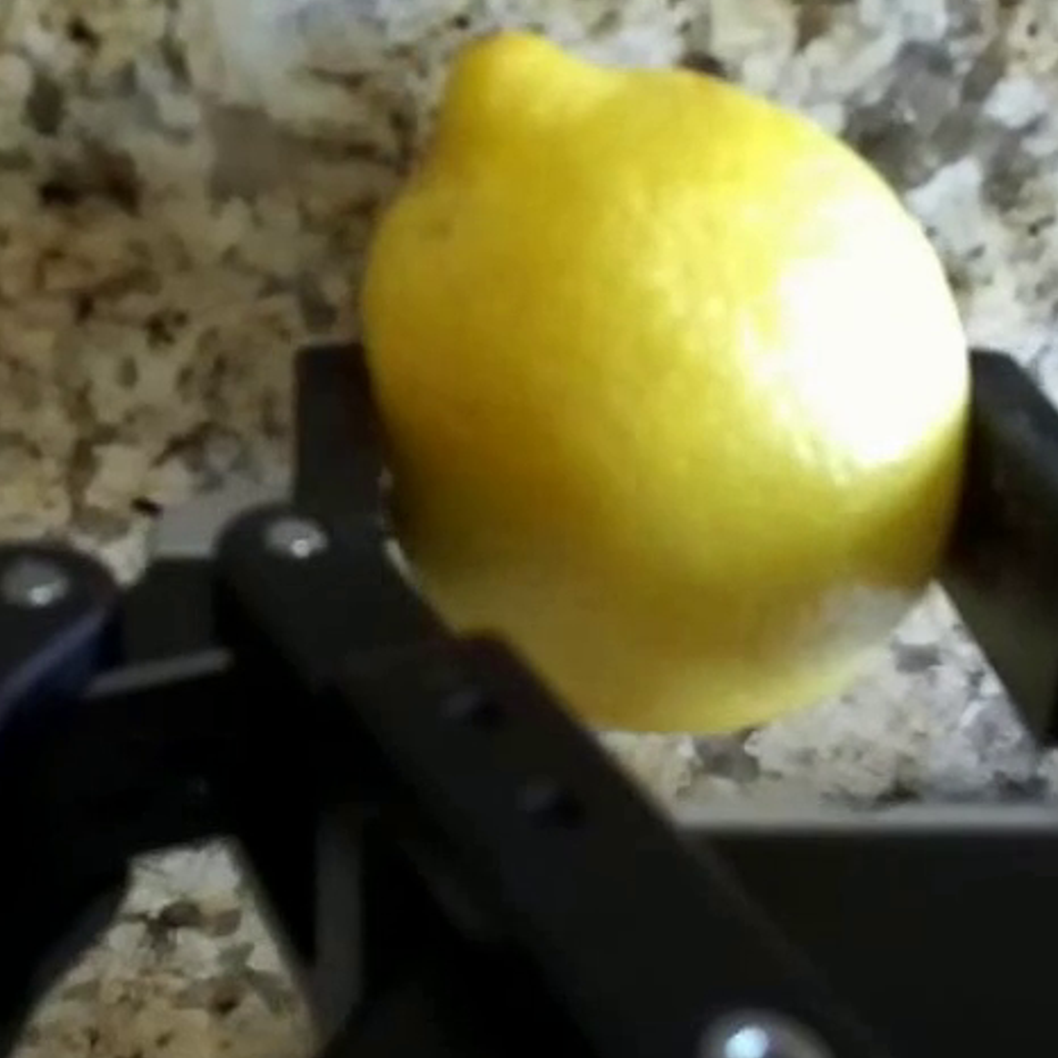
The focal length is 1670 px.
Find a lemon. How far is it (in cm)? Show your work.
Pixel: (664, 316)
Edge pixels: (364, 332), (958, 474)
Apparent size = √((958 − 364)² + (474 − 332)²) = 611 px
Real size ≈ 5.4 cm
Distance from the camera = focal length × real size / apparent size = 1670 × 5.4 / 611 = 14.8 cm
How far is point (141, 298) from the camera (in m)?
0.186
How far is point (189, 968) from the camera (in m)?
0.241
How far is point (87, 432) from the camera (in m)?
0.194
